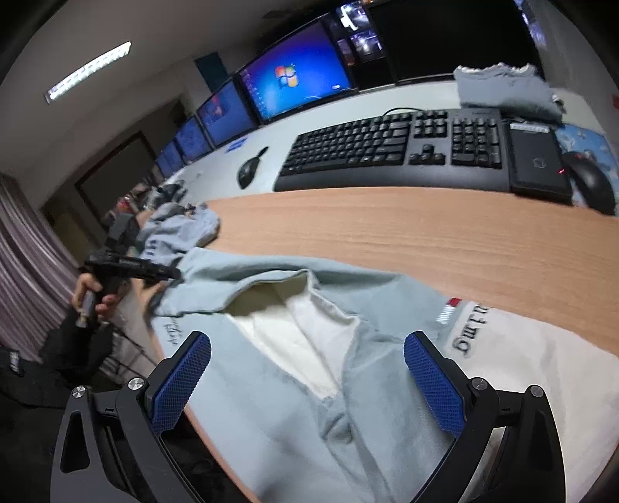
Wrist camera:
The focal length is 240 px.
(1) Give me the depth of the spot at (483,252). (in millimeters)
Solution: 174 mm
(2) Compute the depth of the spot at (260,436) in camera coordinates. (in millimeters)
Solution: 140 mm
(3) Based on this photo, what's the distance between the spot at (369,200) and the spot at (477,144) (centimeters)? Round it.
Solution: 18 cm
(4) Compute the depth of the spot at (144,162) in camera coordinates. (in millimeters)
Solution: 3478 mm
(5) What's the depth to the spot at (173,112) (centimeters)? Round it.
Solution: 330 cm
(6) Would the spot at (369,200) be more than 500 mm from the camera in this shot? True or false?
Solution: False
